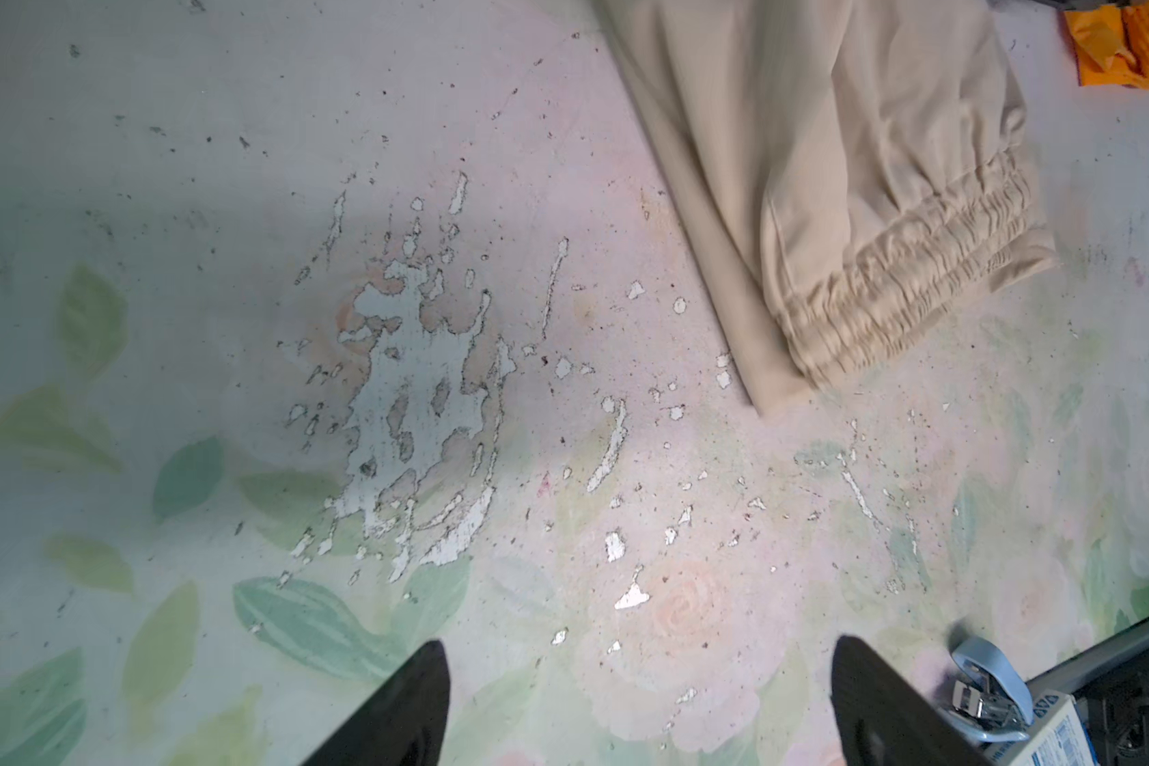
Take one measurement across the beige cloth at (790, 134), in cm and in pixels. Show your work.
Real span ≈ 18.2 cm
Edge pixels: (668, 182), (1003, 51)
Apparent span = √((1003 − 668)² + (182 − 51)²) = 360 px
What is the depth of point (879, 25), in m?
0.217
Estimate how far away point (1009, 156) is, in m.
0.240
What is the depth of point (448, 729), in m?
0.179
